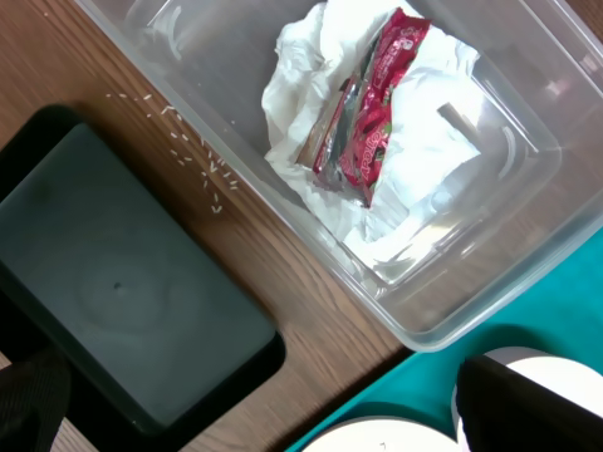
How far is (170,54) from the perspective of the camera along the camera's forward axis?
0.316 m

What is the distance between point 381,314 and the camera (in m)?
0.255

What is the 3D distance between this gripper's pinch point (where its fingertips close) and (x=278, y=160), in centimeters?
19.7

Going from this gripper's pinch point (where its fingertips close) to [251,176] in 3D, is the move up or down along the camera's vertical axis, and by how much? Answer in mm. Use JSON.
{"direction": "up", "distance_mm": 66}

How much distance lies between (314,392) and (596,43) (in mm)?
315

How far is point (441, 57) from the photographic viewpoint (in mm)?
306

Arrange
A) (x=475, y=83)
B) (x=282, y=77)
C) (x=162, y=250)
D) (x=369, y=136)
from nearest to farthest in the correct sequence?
(x=369, y=136) < (x=282, y=77) < (x=475, y=83) < (x=162, y=250)

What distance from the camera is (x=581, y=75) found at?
0.831 ft

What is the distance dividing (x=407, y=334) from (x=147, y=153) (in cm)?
24.5

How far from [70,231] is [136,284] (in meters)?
0.074

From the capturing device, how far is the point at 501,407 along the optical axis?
0.082 meters

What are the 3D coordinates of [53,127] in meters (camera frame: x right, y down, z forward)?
(-0.209, -0.083, 0.325)

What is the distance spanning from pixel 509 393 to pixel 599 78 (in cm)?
23.4

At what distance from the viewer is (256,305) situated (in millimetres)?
353

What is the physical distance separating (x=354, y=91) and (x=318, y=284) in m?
0.162

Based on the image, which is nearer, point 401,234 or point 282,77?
point 282,77

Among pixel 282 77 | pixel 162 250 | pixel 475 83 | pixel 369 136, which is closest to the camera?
pixel 369 136

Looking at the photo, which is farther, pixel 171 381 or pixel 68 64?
pixel 171 381

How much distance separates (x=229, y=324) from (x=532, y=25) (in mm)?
307

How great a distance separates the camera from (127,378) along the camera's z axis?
1.176ft

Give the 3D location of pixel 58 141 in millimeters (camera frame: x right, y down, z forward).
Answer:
(-208, -73, 330)

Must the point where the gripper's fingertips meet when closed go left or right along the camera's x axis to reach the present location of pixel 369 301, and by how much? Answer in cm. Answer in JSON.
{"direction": "right", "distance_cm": 5.2}

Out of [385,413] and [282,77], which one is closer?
[282,77]

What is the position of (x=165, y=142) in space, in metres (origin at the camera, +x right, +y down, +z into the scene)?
(-0.115, -0.070, 0.334)

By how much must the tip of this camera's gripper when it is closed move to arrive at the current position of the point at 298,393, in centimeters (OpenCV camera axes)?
(0.6, 11.6, 27.0)

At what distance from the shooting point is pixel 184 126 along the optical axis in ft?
1.090

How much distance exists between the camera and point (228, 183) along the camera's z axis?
1.113 feet
